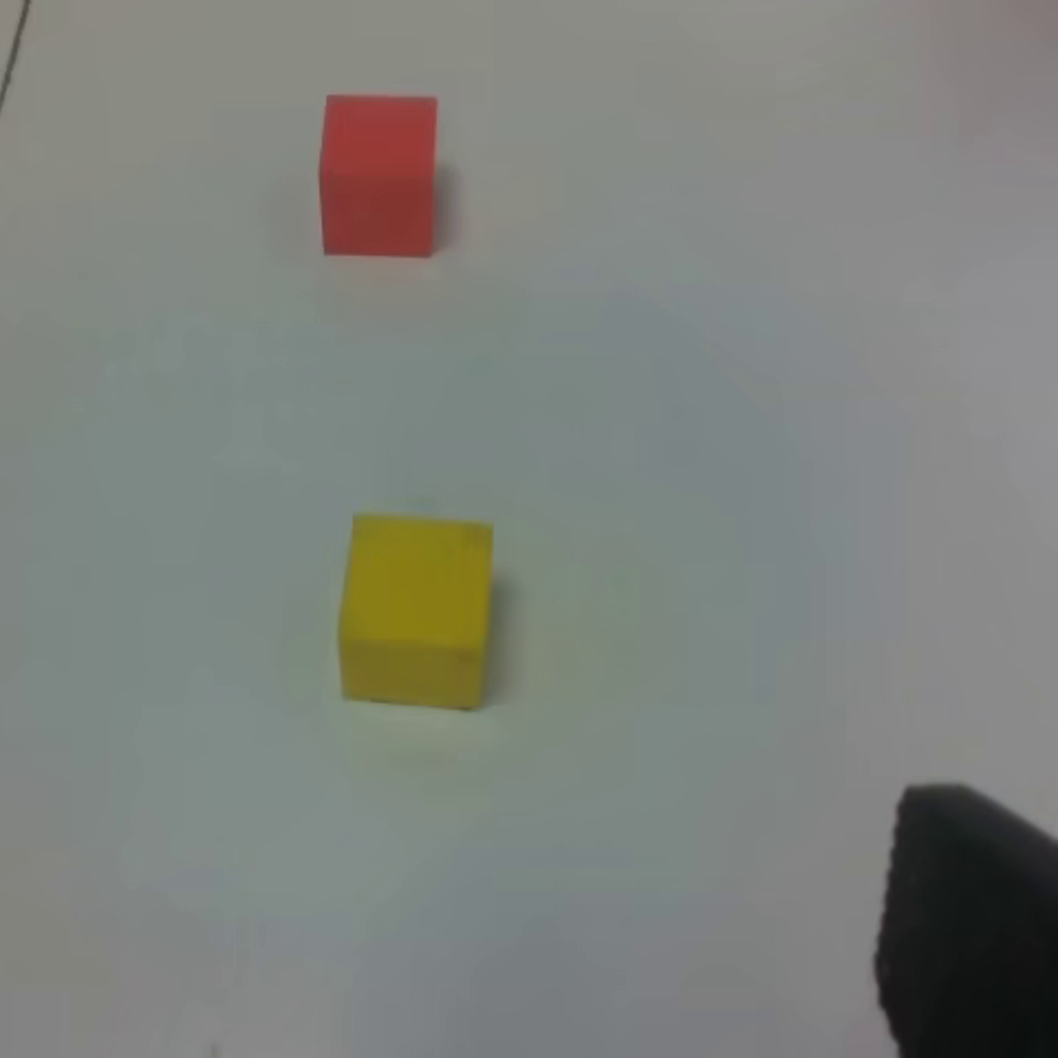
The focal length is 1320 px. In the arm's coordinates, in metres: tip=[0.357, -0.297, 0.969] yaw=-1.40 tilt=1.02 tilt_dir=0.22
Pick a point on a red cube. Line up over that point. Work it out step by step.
Red cube: pixel (375, 175)
Going straight down, the gripper lands: below the image
Error right in the image ≈ -0.007 m
Error up in the image ≈ 0.330 m
Image right, in the arm's axes = (cos(yaw), sin(yaw)) = (cos(-1.40), sin(-1.40)) = (0.170, -0.985)
Image up, in the arm's axes = (-sin(yaw), cos(yaw)) = (0.985, 0.170)
Move = error right × image right + error up × image up = -0.007 × (0.170, -0.985) + 0.330 × (0.985, 0.170) = (0.324, 0.063) m
New position = tip + move = (0.357, -0.297) + (0.324, 0.063) = (0.681, -0.234) m
Distance to move = √(0.324² + 0.063²) = 0.330 m
Lined up to begin with (within 0.02 m)? 0.330 ≥ 0.02, so no
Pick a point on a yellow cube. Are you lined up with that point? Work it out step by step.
Yellow cube: pixel (417, 611)
Going straight down, the gripper lands: below the image
Error right in the image ≈ 0.001 m
Error up in the image ≈ 0.150 m
Image right, in the arm's axes = (cos(yaw), sin(yaw)) = (cos(-1.40), sin(-1.40)) = (0.170, -0.985)
Image up, in the arm's axes = (-sin(yaw), cos(yaw)) = (0.985, 0.170)
Move = error right × image right + error up × image up = 0.001 × (0.170, -0.985) + 0.150 × (0.985, 0.170) = (0.148, 0.025) m
New position = tip + move = (0.357, -0.297) + (0.148, 0.025) = (0.505, -0.272) m
Distance to move = √(0.148² + 0.025²) = 0.150 m
Lined up (within 0.02 m)? 0.150 ≥ 0.02, so no
